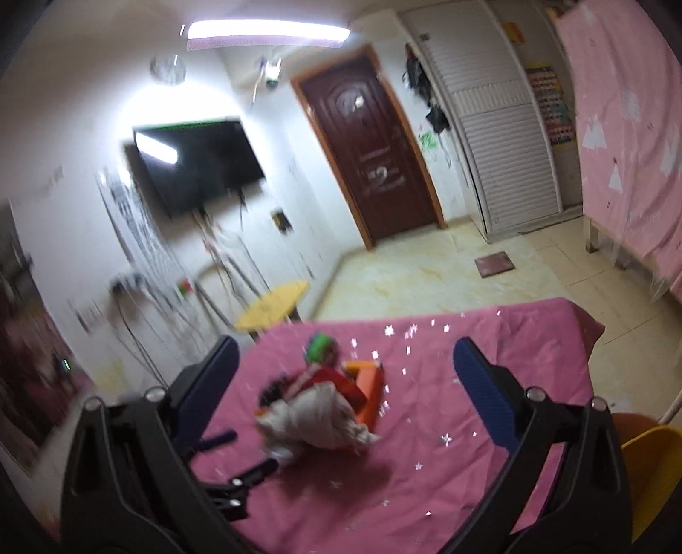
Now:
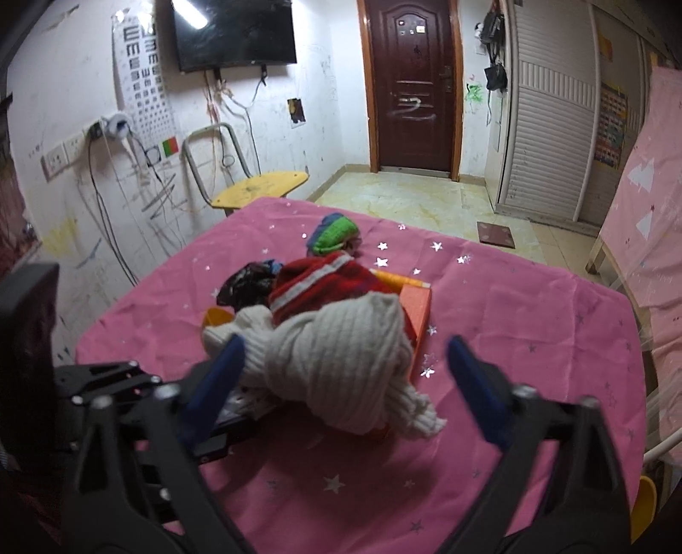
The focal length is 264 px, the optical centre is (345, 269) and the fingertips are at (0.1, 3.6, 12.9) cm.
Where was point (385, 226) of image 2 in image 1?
[354, 327]
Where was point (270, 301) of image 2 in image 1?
[281, 399]
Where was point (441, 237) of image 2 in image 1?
[393, 321]
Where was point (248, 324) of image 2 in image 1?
[273, 412]
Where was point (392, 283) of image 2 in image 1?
[353, 368]
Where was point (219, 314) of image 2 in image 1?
[261, 412]
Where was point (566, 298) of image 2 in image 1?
[490, 331]
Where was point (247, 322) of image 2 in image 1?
[272, 411]
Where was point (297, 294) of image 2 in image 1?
[294, 392]
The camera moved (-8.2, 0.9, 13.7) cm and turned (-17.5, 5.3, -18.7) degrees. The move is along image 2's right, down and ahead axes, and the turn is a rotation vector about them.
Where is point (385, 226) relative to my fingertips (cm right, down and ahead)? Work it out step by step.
In image 1: (354, 327)
Lens distortion: small
Corrected for the turn = (354, 327) rotated by (17.5, -5.3, 18.7) degrees = (324, 243)
Parallax in x = 324 - 385 = -61 px
Pixels from centre = 324 - 345 = -21 px
Depth = (focal length * move right - pixels from centre * move ahead) / parallax = (264 * (-8.2) - (-21) * 13.7) / (-61) = (-2164.8 - (-287.7)) / (-61) = -1877.1 / (-61) = 30.8 cm
Right of the camera = (x - centre x) * depth / focal length = (385 - 345) * 30.8 / 264 = 4.7 cm
Down from the camera = (y - centre y) * depth / focal length = (226 - 269) * 30.8 / 264 = -5.0 cm
From the fingertips = (right, down, depth) - fingertips = (4.7, -5.0, 30.8) - (0.1, 3.6, 12.9) = (4.6, -8.6, 17.9) cm
Between the fingers? no
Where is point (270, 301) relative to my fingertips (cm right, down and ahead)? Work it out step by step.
In image 1: (281, 399)
Lens distortion: too large to triangulate
Depth: about 15.2 cm
Right of the camera: about -4.5 cm
Down from the camera: about 1.9 cm
From the fingertips = (right, down, depth) - fingertips = (-4.5, 1.9, 15.2) - (0.1, 3.6, 12.9) = (-4.6, -1.7, 2.3) cm
Between the fingers? no
